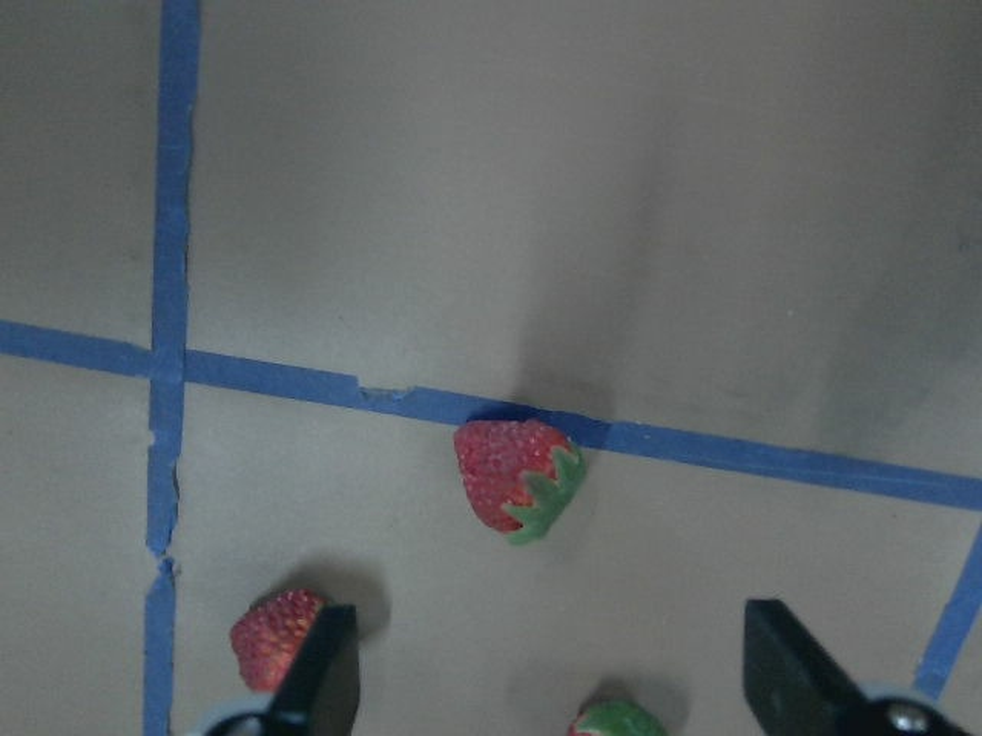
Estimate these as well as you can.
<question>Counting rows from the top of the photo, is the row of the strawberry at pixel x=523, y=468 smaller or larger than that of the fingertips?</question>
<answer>The row number is smaller for the strawberry at pixel x=523, y=468.</answer>
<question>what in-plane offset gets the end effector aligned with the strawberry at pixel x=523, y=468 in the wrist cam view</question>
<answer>Just 0.5 cm to the left and 3.2 cm up.</answer>
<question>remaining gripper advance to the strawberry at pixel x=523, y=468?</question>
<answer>About 2.0 cm, forward only.</answer>
